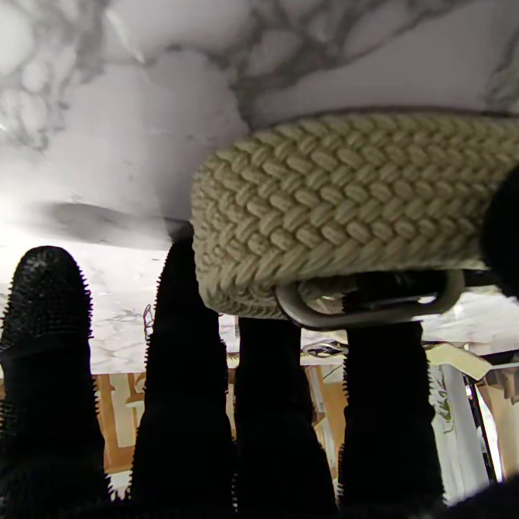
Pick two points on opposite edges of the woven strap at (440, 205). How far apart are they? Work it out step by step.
True size ≈ 3.2 cm
Opposite edges: (427, 111), (450, 267)
Size in pixels = sqrt((450 - 427)^2 + (267 - 111)^2) = 158 px
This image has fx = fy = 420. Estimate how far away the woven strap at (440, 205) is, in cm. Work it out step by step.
Depth = focal length * true size / size in pixels = 420 * 3.2 / 158 = 8.5 cm
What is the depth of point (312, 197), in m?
0.082
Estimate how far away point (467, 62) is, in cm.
8.0
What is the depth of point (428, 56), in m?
0.078
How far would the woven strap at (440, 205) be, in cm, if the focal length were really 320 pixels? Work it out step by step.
Depth = focal length * true size / size in pixels = 320 * 3.2 / 158 = 6.5 cm
